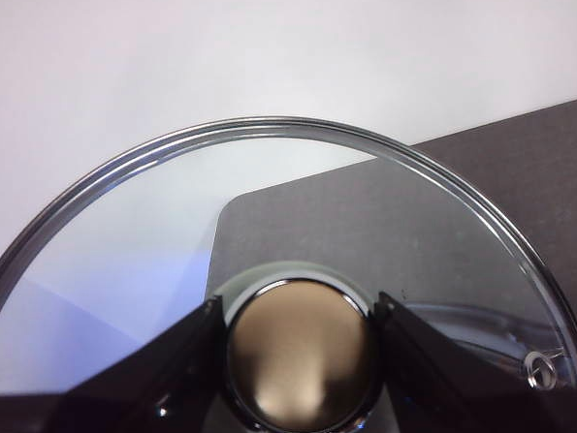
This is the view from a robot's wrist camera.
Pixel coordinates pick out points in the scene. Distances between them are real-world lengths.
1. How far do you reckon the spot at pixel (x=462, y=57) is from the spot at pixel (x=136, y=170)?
23.4 inches
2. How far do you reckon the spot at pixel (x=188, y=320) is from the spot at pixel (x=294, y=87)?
24.7 inches
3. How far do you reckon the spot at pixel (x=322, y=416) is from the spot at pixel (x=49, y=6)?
28.4 inches
